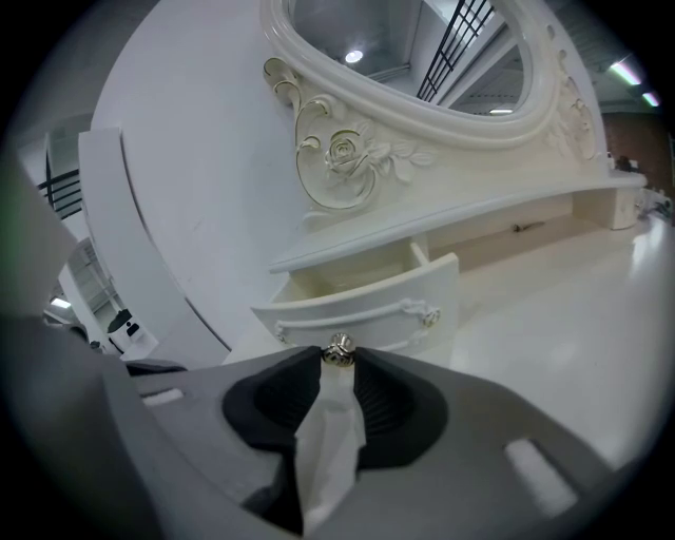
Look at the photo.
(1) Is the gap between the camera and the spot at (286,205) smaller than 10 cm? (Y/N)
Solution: N
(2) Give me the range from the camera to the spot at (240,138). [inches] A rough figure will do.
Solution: 10 in
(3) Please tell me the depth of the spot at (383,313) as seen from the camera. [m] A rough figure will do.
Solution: 0.10 m
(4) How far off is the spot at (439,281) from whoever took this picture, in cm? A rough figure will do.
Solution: 10 cm
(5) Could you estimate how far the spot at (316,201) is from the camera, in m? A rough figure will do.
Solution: 0.25 m
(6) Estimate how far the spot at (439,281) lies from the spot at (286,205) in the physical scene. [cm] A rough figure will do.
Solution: 31 cm
